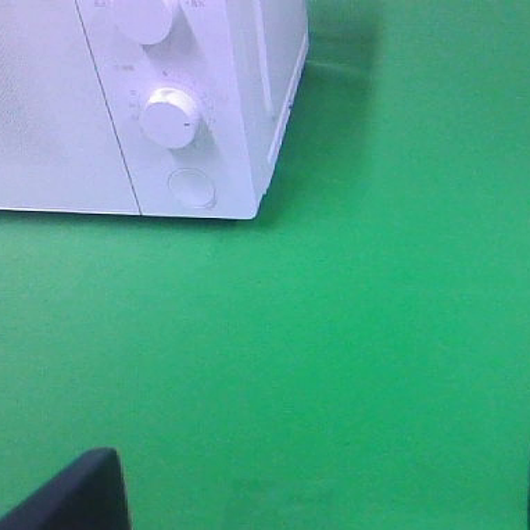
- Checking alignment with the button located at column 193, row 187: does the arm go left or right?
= left
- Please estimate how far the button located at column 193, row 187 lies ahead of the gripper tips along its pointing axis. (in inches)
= 16.1
